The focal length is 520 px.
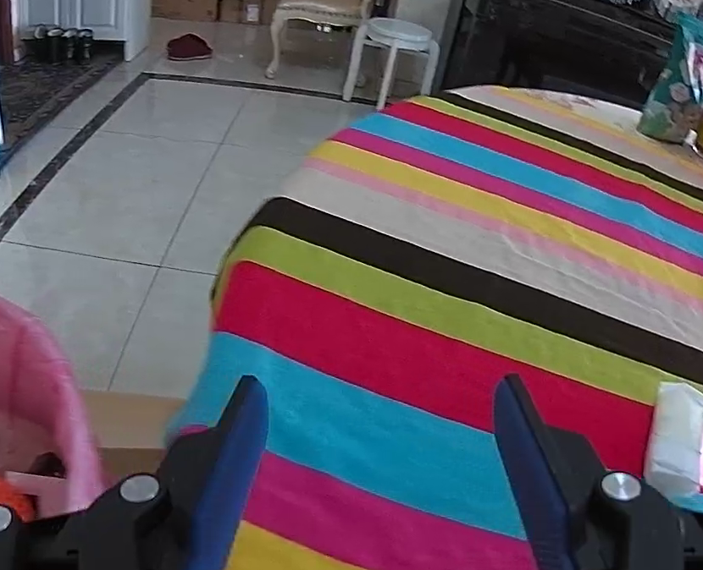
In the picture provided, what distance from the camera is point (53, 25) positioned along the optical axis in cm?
245.7

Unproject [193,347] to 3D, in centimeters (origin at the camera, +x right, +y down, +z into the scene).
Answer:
(-39.5, 15.7, 126.0)

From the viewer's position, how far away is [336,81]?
8.974ft

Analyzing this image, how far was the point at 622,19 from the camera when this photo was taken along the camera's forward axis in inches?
80.20

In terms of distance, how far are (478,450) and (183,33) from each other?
3544 mm

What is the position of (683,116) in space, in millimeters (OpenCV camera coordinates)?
(567, -286, 732)

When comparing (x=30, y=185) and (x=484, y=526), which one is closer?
(x=484, y=526)

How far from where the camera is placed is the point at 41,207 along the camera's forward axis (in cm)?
156.3

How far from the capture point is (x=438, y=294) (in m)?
0.380

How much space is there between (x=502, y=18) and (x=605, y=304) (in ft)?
6.967

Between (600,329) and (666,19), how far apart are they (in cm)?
250.2

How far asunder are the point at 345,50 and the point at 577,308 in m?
3.060

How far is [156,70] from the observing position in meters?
2.575

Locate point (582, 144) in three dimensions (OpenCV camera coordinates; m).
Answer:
(0.329, -0.200, 0.677)

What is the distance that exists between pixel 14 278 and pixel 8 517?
154.7 cm

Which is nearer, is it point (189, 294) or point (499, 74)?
point (189, 294)

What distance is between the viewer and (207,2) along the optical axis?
333.4 centimetres

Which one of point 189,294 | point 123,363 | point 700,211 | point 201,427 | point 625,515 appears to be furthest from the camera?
point 189,294

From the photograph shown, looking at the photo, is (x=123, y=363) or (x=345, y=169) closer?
(x=345, y=169)

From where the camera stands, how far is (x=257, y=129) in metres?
2.181

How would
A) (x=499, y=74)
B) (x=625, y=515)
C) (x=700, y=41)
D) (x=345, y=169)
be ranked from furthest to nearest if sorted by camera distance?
(x=499, y=74) → (x=700, y=41) → (x=345, y=169) → (x=625, y=515)

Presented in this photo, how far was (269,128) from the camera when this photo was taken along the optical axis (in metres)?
2.200

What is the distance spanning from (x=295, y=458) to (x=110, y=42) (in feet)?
10.495
